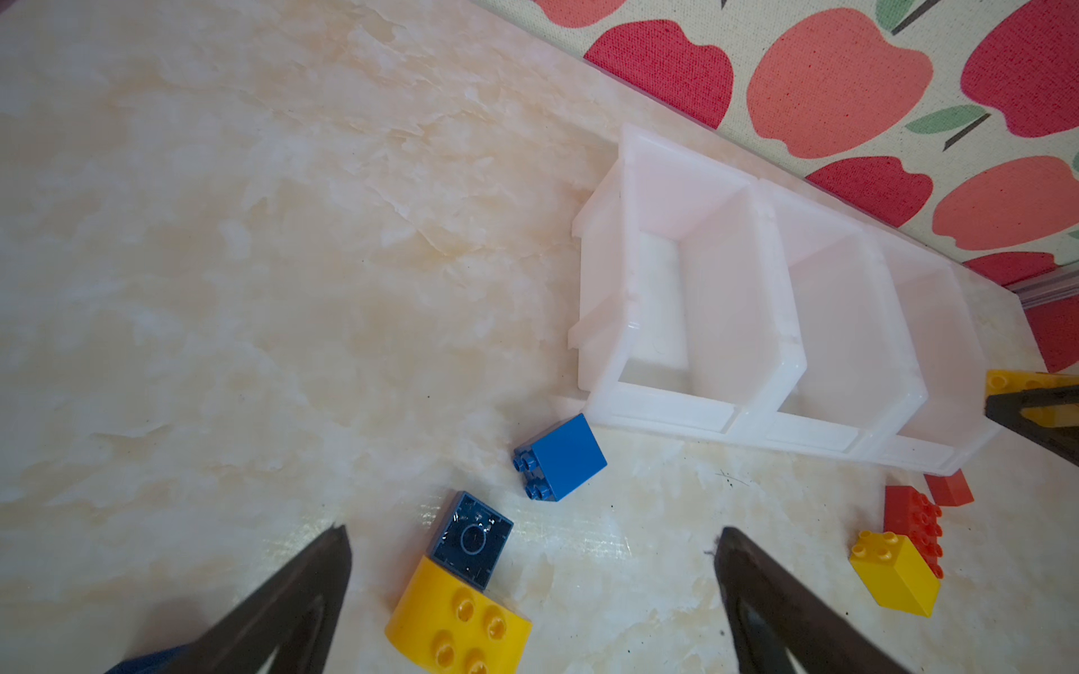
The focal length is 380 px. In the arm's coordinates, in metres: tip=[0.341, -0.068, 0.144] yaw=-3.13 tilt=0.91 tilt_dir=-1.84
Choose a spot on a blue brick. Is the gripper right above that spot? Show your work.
Blue brick: pixel (471, 539)
Where the gripper would land: (454, 522)
Gap right in the picture ≈ 0.010 m
Gap up in the picture ≈ -0.008 m
Picture right, in the arm's axes = (cos(yaw), sin(yaw)) = (cos(-3.13), sin(-3.13)) = (-1.000, -0.012)
Picture up, in the arm's axes = (-sin(yaw), cos(yaw)) = (0.012, -1.000)
Move = gap right · picture right + gap up · picture up = 0.010 · (-1.000, -0.012) + (-0.008) · (0.012, -1.000) = (-0.010, 0.008) m
Goal = tip + move = (0.341, -0.068) + (-0.010, 0.008) = (0.331, -0.060) m
Distance to move = √((-0.010)² + 0.008²) = 0.013 m
Lined up (within 0.02 m)? 0.013 < 0.02, so yes
